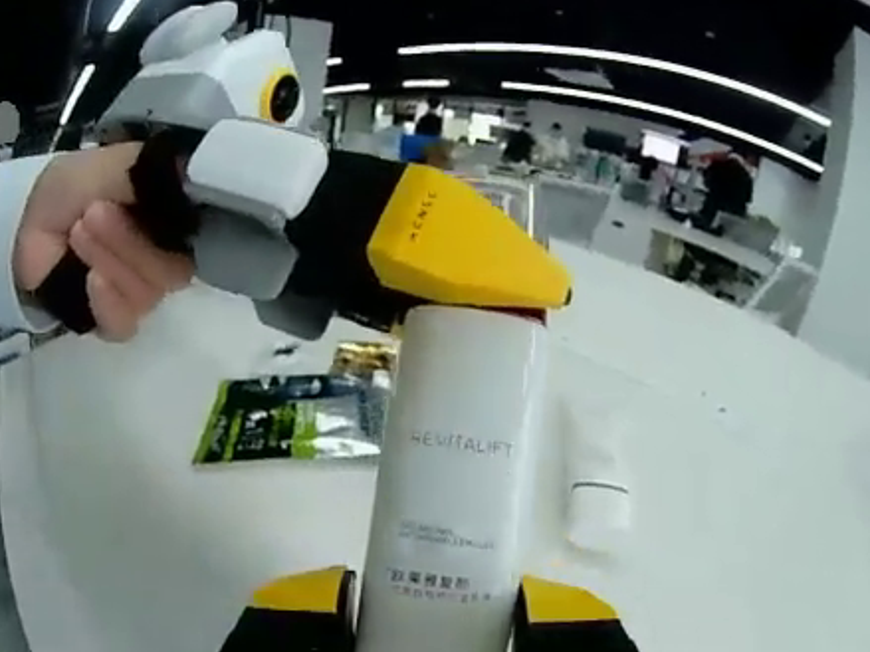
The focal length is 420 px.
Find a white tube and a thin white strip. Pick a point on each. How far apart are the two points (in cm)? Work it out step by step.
White tube: pixel (458, 448), depth ≈ 9.1 cm
Thin white strip: pixel (506, 86), depth ≈ 440.8 cm
Gap in the image plane ≈ 398.6 cm
Depth gap = 440.8 − 9.1 = 431.7 cm
Straight-line distance = √(gap in the image plane² + depth gap²) = √(398.6² + 431.7²) = 587.6 cm
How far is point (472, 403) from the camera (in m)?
0.092
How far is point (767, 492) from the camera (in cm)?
29.5
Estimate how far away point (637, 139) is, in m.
4.236
